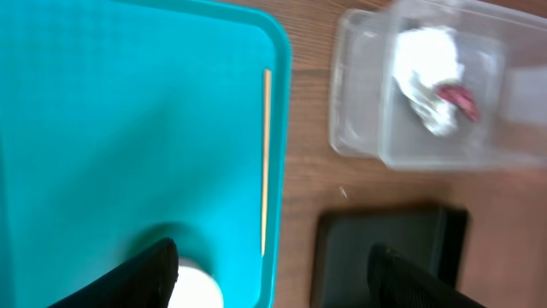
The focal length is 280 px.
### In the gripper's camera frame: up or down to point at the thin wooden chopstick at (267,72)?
Up.

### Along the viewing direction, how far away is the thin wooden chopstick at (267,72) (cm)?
33.7 centimeters.

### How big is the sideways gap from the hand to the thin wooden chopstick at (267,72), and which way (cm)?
Left: 0.9 centimeters.

